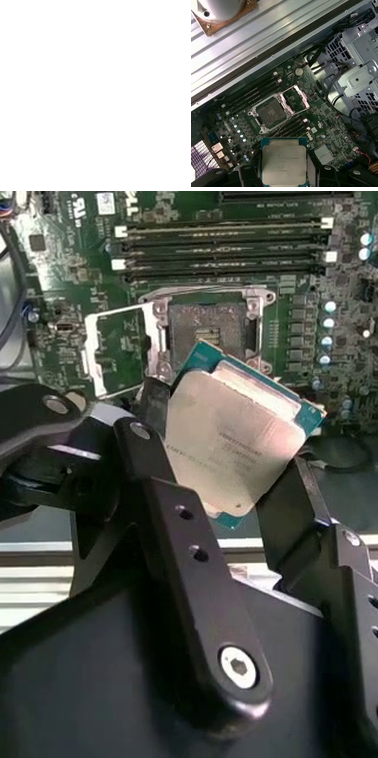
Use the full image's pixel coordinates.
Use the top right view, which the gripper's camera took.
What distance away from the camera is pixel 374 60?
325mm

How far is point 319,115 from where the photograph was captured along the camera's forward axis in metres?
0.399

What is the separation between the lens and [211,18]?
1.216 ft

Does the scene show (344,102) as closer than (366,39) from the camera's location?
No

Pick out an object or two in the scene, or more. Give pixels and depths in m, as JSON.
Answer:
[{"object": "socket", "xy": [269, 111], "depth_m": 0.386}, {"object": "drive cage", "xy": [369, 74], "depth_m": 0.324}]

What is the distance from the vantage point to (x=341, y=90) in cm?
32.6

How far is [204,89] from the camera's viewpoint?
0.230m

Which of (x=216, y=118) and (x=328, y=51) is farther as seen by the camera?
(x=328, y=51)

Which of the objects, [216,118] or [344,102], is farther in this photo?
[344,102]

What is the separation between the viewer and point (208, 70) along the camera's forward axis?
397 millimetres

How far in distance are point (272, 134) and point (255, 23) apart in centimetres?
29.5

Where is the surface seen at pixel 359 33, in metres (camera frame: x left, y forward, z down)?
(-0.129, 0.273, -0.104)

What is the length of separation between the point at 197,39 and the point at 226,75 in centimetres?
24.4

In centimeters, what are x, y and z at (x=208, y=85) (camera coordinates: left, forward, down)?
(11.8, 23.1, -1.2)

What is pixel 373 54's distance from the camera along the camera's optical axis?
1.066 feet

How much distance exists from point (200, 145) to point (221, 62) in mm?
213

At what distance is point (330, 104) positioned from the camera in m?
0.393

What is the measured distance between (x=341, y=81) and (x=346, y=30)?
0.105 meters
